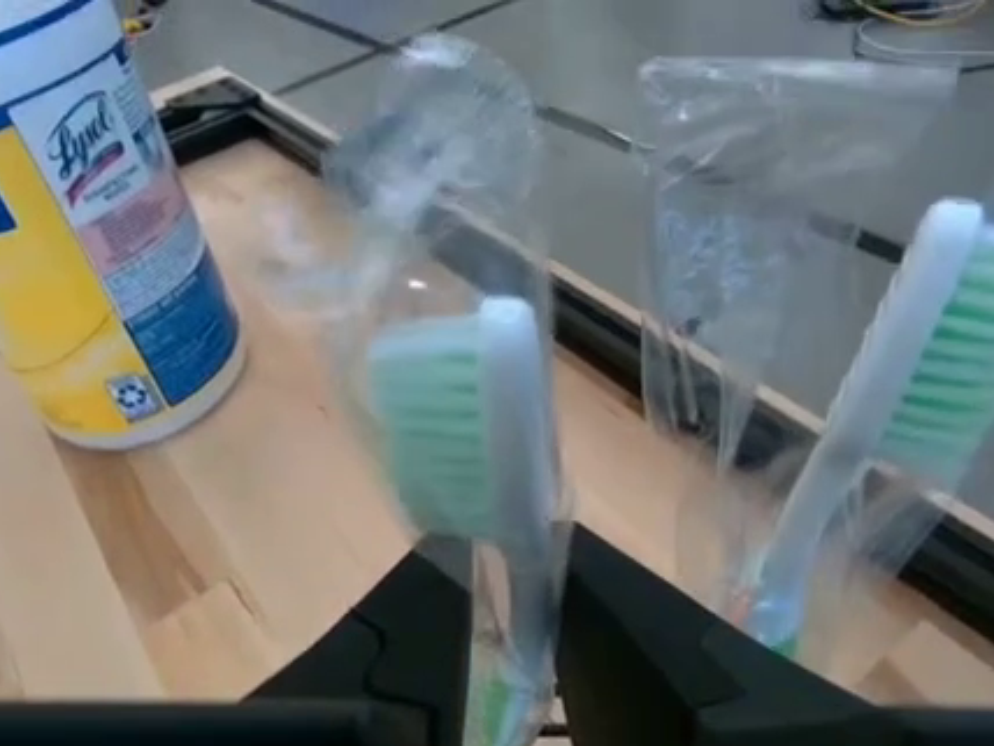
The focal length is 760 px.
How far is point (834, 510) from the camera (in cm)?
9.6
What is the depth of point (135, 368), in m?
0.33
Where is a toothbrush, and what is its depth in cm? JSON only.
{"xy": [971, 328], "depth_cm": 7.9}
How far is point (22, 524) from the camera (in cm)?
33.9
